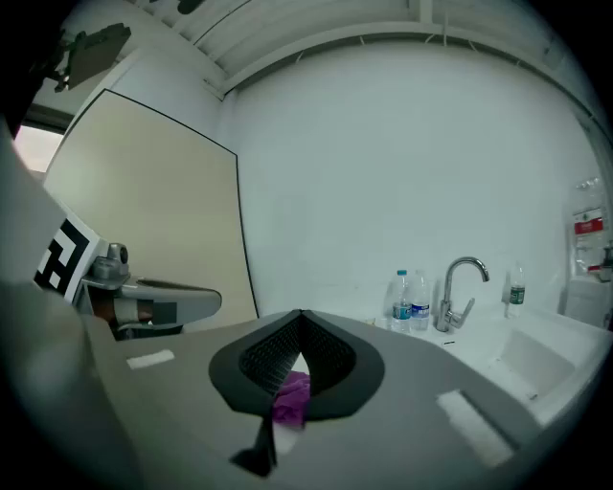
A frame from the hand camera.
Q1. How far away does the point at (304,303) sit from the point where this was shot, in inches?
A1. 24.6in

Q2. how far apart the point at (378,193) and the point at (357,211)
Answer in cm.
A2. 11.3cm

